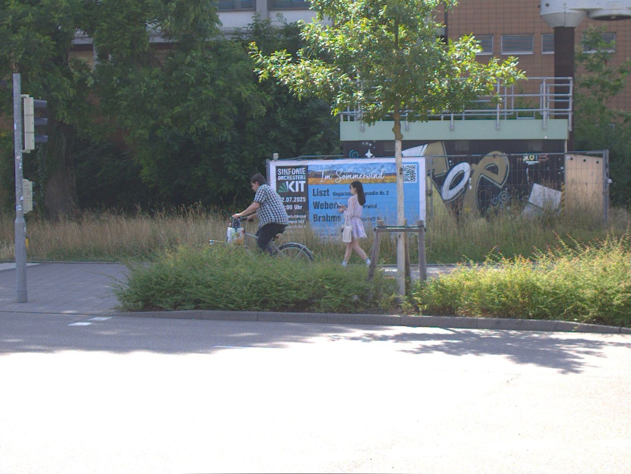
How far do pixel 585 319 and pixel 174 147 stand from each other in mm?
20601

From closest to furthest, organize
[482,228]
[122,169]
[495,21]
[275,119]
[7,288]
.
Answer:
1. [7,288]
2. [482,228]
3. [275,119]
4. [122,169]
5. [495,21]

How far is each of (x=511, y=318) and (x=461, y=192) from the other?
37.2 feet

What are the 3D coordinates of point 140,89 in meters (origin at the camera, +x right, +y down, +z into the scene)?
(-3.85, -3.21, 29.62)

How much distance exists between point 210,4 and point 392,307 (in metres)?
14.0

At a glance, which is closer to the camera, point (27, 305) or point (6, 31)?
point (27, 305)

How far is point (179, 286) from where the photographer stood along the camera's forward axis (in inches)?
743

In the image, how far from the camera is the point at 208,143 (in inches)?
1446

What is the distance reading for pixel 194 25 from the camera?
30.6 m

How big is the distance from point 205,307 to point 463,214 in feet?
29.9

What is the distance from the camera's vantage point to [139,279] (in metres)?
23.4

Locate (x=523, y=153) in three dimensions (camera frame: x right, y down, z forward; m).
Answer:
(4.29, -1.72, 28.04)

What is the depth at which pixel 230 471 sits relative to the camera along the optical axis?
7.91 metres

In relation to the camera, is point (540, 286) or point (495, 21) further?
point (495, 21)

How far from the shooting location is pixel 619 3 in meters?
33.2

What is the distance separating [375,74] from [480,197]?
35.8 feet

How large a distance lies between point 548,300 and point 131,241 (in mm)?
13147

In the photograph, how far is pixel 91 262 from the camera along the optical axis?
2674cm

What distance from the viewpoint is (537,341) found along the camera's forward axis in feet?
51.1

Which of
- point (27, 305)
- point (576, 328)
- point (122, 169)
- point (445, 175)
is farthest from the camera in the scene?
point (122, 169)

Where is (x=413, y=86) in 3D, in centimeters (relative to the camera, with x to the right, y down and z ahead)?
(126, -190, 1725)

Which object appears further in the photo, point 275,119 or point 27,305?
point 275,119

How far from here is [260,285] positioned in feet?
60.4
